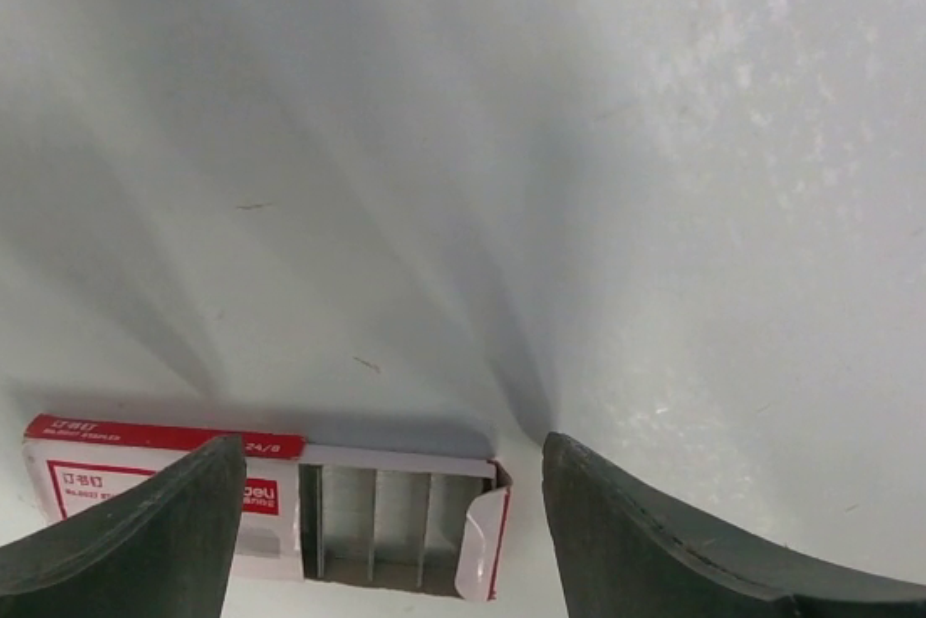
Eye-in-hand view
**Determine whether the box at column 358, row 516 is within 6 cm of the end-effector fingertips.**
Yes

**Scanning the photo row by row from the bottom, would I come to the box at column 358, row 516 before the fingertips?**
Yes

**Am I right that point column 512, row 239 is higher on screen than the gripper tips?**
Yes

